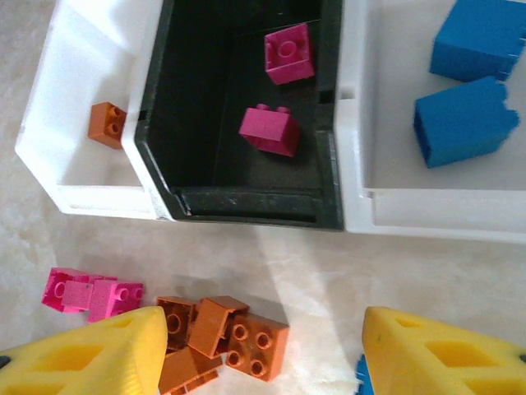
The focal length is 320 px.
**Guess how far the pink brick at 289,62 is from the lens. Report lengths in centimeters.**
23.3 cm.

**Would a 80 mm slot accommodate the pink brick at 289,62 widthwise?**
Yes.

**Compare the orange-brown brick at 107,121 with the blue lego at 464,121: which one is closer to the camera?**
The blue lego.

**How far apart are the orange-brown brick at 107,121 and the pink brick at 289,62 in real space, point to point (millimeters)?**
165 mm.

